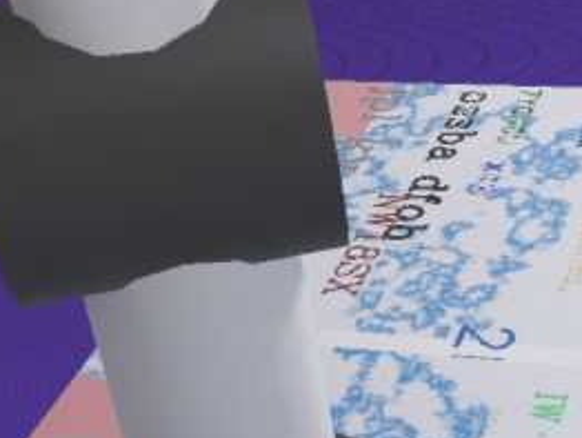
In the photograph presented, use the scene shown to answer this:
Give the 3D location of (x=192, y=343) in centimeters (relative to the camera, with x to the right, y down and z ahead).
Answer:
(-3.0, 3.8, 47.3)

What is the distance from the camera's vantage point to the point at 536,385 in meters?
0.653

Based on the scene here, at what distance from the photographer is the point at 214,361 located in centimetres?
47.6

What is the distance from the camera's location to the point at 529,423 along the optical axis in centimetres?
63.2

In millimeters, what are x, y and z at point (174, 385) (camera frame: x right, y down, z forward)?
(-36, 51, 482)

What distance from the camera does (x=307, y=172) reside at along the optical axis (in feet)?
1.427

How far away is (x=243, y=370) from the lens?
481mm

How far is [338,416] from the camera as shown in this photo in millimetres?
658

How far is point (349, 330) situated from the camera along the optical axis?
711mm

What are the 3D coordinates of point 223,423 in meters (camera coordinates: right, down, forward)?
(-0.021, 0.064, 0.488)

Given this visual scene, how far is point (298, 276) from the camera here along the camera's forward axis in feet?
1.615

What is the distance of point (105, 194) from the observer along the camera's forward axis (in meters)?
0.433
